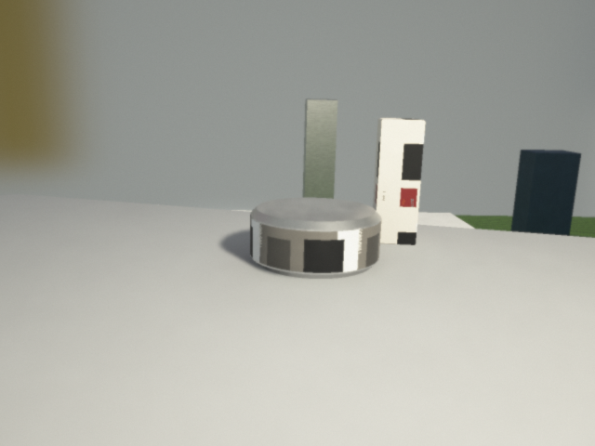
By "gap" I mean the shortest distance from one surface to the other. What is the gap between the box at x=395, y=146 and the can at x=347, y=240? 2 cm
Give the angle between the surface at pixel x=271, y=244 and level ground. 90°
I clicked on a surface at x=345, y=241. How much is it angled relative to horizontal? 90°
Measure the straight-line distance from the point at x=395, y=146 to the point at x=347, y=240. 10 cm
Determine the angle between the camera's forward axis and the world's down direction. 77°
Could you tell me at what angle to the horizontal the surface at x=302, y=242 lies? 90°
